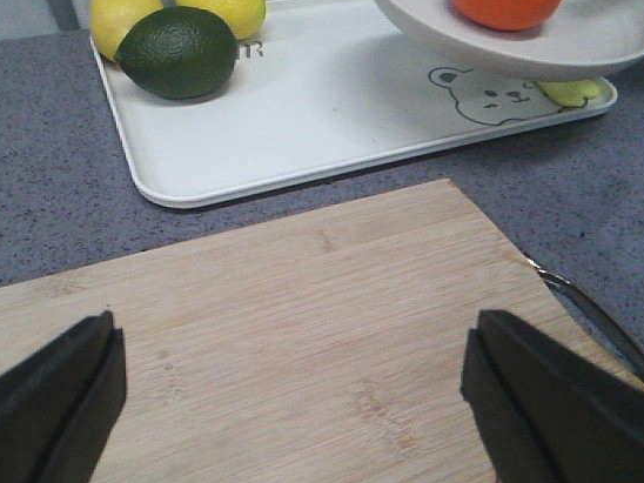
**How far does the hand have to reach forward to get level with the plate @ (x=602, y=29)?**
I'd say 12.3 inches.

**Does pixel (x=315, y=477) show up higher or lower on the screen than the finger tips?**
In the shot, pixel (x=315, y=477) appears lower than the finger tips.

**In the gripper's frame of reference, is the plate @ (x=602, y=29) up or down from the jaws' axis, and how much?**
Nudge it 2.0 inches up.

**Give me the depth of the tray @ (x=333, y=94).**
The camera is 17.9 inches from the tray @ (x=333, y=94).

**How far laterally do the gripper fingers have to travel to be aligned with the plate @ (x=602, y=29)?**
That's 8.3 inches right.

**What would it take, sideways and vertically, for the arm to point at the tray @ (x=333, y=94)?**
Move 1.4 inches right and 0.1 inches up.

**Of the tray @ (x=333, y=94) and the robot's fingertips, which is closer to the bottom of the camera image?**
The robot's fingertips are nearer the bottom of the camera image than the tray @ (x=333, y=94).

